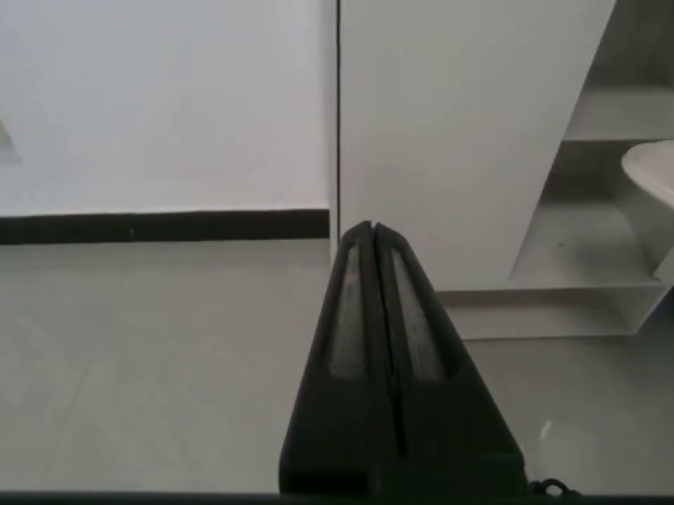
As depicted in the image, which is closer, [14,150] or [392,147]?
[392,147]

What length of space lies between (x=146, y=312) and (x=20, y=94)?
0.34m

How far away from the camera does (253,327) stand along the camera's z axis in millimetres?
667

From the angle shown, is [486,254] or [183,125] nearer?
[486,254]

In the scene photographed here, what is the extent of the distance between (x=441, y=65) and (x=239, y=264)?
18.57 inches

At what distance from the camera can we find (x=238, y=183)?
709mm

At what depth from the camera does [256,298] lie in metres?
0.70

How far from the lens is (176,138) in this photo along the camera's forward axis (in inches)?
25.86

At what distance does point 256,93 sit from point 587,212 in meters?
0.49

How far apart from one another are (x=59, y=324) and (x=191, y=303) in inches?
7.59

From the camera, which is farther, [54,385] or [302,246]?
[302,246]

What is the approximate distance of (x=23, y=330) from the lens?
664 millimetres

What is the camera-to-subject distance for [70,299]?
698mm

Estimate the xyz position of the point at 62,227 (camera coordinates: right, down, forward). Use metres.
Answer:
(-0.446, -0.040, 0.741)

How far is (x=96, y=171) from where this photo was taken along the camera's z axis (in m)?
0.69

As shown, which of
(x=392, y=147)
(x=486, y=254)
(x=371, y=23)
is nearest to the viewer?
(x=371, y=23)

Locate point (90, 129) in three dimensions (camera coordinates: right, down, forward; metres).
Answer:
(-0.347, -0.173, 0.645)

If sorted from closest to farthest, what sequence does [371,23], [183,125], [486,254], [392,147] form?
[371,23]
[392,147]
[486,254]
[183,125]

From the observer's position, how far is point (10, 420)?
22.85 inches

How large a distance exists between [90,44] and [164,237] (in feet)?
0.99

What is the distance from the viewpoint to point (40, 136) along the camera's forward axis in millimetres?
649

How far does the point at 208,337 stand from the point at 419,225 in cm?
35.4

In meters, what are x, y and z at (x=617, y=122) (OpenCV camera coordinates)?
(0.306, -0.142, 0.499)
